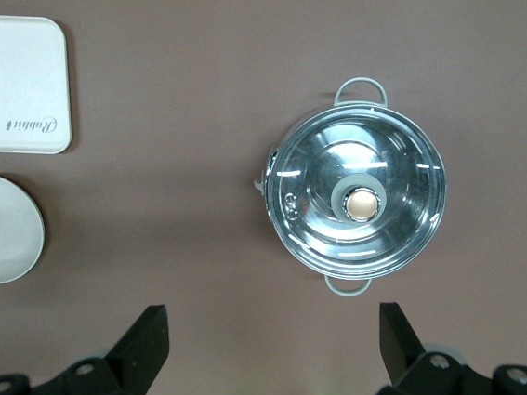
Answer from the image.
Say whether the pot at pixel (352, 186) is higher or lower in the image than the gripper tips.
In the image, the pot at pixel (352, 186) appears higher than the gripper tips.
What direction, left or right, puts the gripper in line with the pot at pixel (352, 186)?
Right!
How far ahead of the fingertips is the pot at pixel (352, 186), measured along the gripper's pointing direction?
Estimated 0.283 m.
